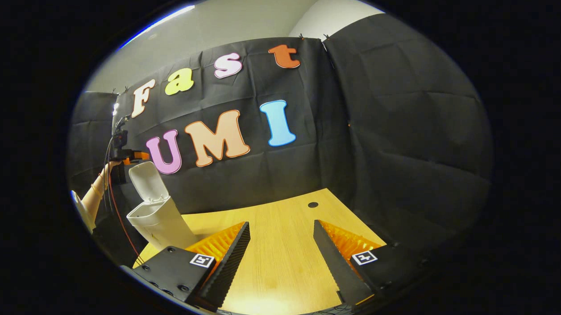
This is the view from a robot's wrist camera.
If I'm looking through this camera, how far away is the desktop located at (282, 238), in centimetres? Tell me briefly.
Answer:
The camera is separated from the desktop located at (282, 238) by 52.1 cm.
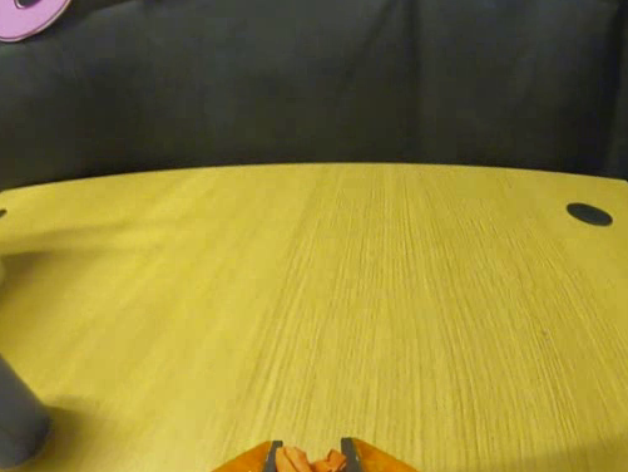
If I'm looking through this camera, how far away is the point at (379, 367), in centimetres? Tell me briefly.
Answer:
The camera is separated from the point at (379, 367) by 22.1 cm.
